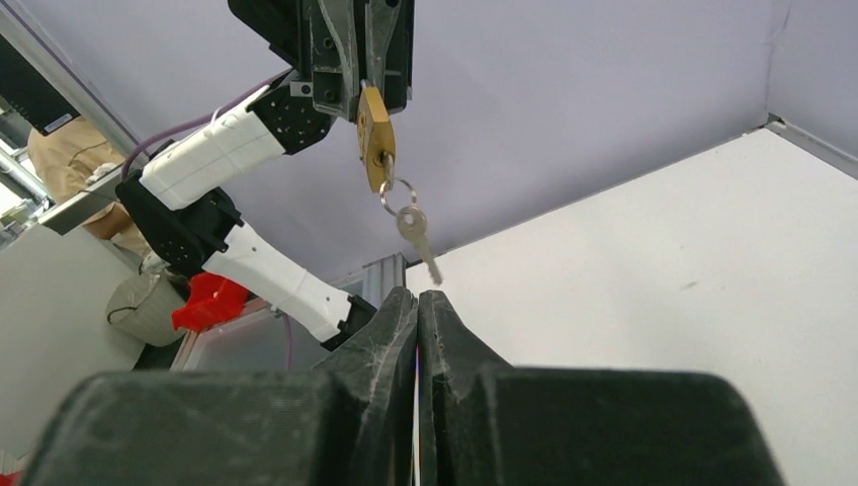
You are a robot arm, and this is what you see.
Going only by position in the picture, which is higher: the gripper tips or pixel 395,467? In the picture, the gripper tips appear higher than pixel 395,467.
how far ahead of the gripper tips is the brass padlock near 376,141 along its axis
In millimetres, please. Approximately 66 millimetres.
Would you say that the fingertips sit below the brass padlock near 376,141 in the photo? Yes.
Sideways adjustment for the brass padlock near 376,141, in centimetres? About 1.8 centimetres to the left, I think.
